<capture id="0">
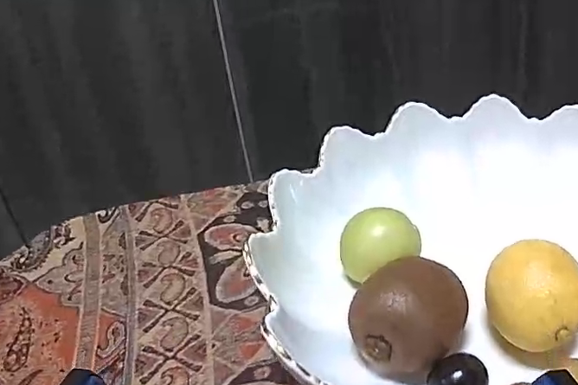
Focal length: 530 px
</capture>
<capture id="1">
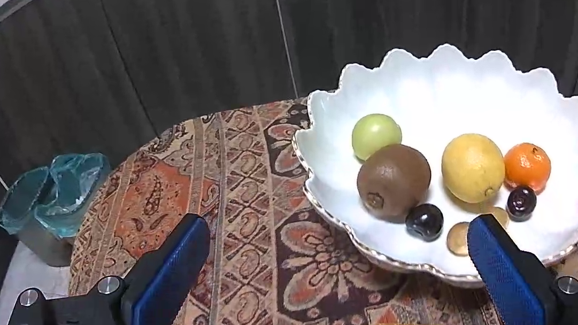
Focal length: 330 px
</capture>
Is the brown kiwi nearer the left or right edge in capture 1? Right.
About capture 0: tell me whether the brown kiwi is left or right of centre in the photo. Right.
